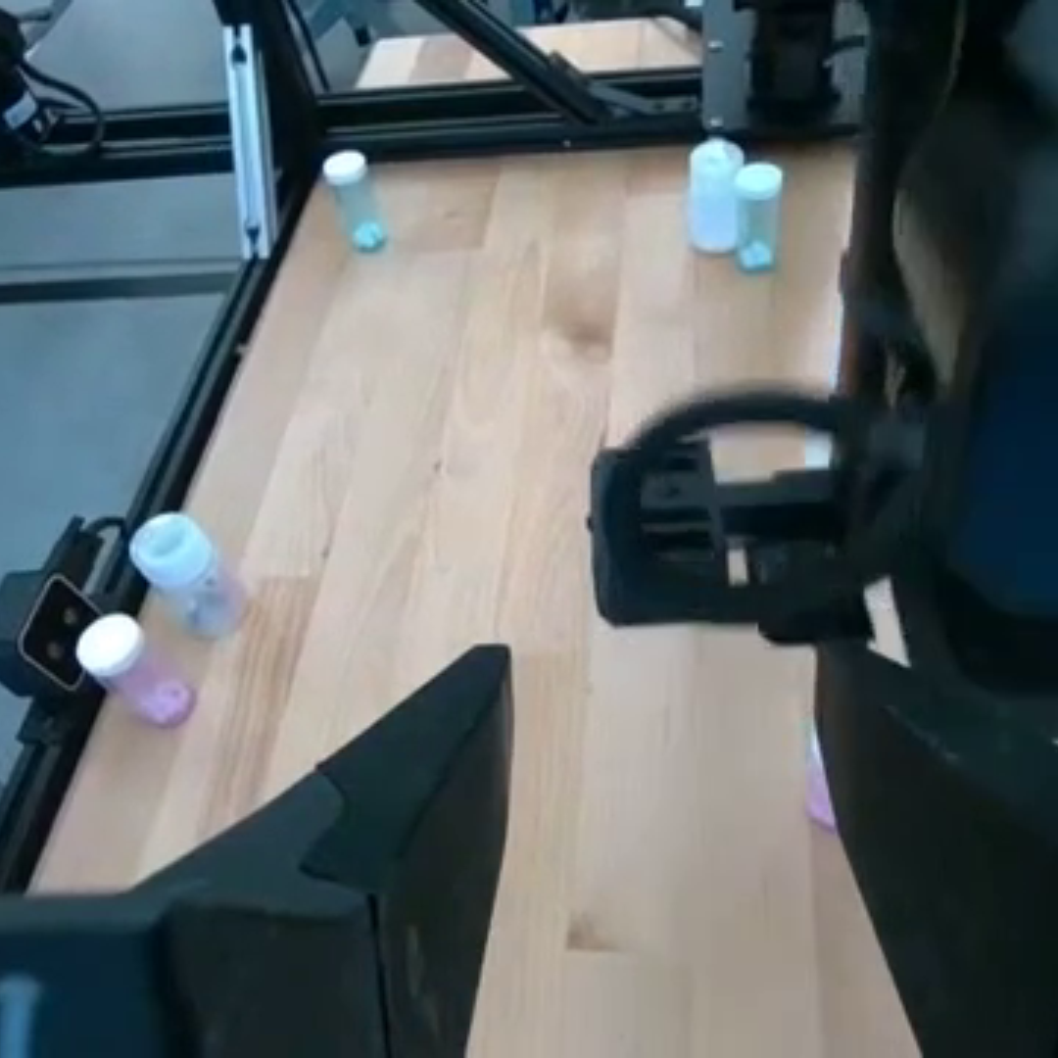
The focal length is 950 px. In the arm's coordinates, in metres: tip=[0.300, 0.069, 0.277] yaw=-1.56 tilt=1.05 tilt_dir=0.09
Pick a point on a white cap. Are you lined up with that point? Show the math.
White cap: at (113, 636)
Going straight down, the gripper lands: below the image
Error right in the image ~ -0.247 m
Error up in the image ~ 0.163 m
Image right, in the arm's axes = (cos(yaw), sin(yaw)) = (cos(-1.56), sin(-1.56)) = (0.011, -1.000)
Image up, in the arm's axes = (-sin(yaw), cos(yaw)) = (1.000, 0.011)
Move = error right * image right + error up * image up = -0.247 * (0.011, -1.000) + 0.163 * (1.000, 0.011) = (0.160, 0.249) m
Goal = tip + move = (0.300, 0.069) + (0.160, 0.249) = (0.460, 0.318) m
Distance to move = sqrt(0.160**2 + 0.249**2) = 0.296 m
Lined up (within 0.02 m)? 0.296 >= 0.02, so no
